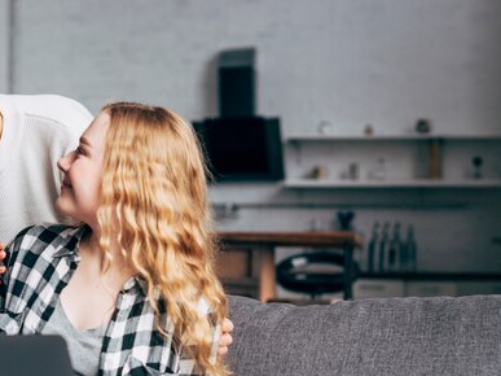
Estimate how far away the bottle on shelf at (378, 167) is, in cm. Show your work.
Edges: (379, 157), (379, 180)
Actual size ~ 19.3 cm
Size in the image = 180 - 157 = 23 px
Focal length ~ 960 px
Distance = focal length * actual size / size in the image = 960 * 19.3 / 23 = 805.6 cm
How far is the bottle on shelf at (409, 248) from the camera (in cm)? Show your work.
Edges: (408, 224), (408, 271)
Actual size ~ 37.3 cm
Size in the image = 271 - 224 = 47 px
Distance = focal length * actual size / size in the image = 960 * 37.3 / 47 = 761.9 cm
